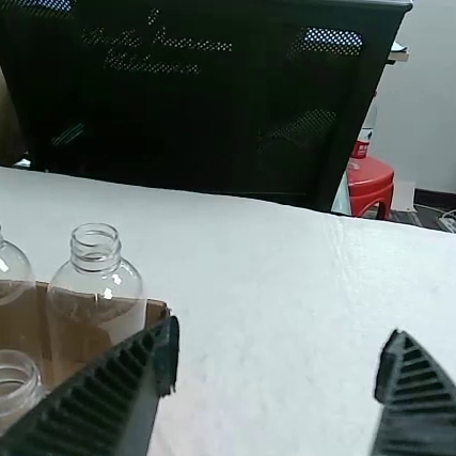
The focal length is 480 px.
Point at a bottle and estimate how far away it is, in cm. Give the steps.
Position in the image: (96, 294)
Opposite edges: (47, 306), (144, 295)
Size in pixels = √((144 − 47)² + (306 − 295)²) = 98 px
Physical size ≈ 3.9 cm
Distance = focal length × physical size ÷ size in pixels = 480 × 3.9 ÷ 98 = 19.1 cm
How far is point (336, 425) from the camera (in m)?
0.263
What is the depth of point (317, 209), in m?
0.657
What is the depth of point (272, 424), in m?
0.260
